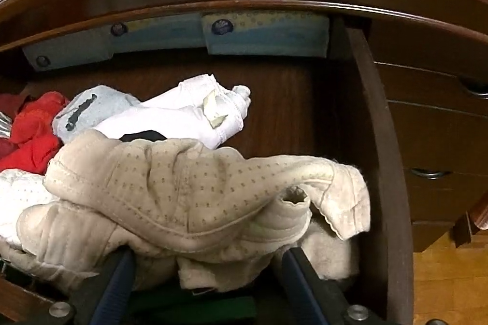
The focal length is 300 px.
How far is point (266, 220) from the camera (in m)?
0.116
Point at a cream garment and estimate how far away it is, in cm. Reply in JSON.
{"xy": [216, 213], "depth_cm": 11.4}
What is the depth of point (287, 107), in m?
0.215
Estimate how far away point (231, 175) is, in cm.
11.8
